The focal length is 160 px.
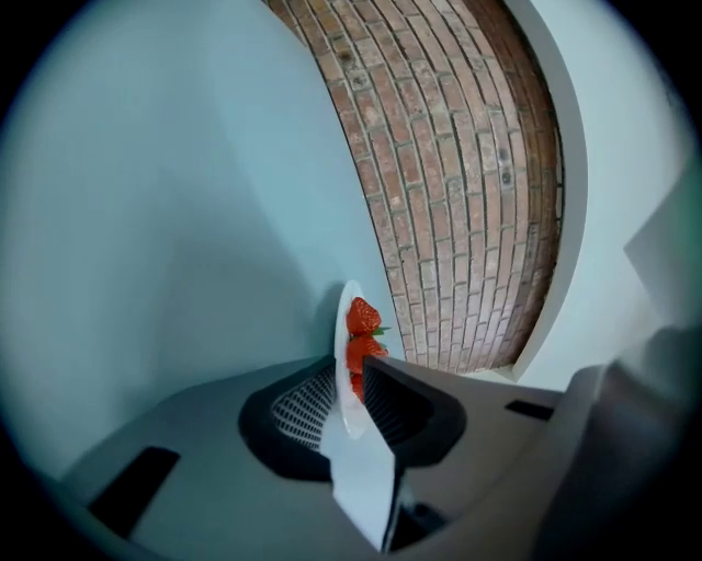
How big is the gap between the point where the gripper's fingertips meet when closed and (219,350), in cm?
8.7

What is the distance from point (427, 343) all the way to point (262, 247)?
0.82 m

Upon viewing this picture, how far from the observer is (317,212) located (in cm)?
16.3

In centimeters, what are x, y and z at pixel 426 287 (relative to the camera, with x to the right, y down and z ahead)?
(26.8, 3.1, 56.5)

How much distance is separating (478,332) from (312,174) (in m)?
0.87

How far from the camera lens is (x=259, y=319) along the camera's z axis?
8.1 cm

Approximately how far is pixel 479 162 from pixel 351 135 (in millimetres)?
359

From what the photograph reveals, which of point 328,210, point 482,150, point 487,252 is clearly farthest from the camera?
point 487,252

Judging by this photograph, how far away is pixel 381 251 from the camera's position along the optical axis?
1.729ft

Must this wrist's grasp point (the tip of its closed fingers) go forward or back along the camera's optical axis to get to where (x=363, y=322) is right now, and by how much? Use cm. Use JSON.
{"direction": "forward", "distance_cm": 2.5}

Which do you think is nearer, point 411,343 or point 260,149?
point 260,149

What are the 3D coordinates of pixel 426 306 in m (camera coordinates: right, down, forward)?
(0.290, 0.106, 0.607)

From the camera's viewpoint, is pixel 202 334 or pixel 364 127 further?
pixel 364 127

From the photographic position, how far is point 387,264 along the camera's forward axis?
1.784 feet

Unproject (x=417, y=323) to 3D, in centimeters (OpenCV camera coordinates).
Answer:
(28.0, 19.1, 66.4)

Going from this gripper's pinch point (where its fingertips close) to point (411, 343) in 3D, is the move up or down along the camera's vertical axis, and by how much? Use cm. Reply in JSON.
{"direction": "down", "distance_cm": 25.6}

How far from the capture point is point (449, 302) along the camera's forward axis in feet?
1.91

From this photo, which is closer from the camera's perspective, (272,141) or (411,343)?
(272,141)

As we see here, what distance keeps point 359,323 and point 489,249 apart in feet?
1.84

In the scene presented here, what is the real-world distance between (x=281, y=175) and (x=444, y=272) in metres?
0.56

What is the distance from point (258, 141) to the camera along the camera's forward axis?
0.09 meters

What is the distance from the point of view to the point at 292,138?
13.2 centimetres

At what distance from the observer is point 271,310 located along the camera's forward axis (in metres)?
0.09

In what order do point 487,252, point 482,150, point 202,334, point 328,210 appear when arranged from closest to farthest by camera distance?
point 202,334 → point 328,210 → point 482,150 → point 487,252

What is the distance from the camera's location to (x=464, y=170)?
351 millimetres

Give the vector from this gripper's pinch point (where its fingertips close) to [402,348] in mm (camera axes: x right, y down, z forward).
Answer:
(220, 264, 590)

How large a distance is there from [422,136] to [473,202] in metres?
0.23
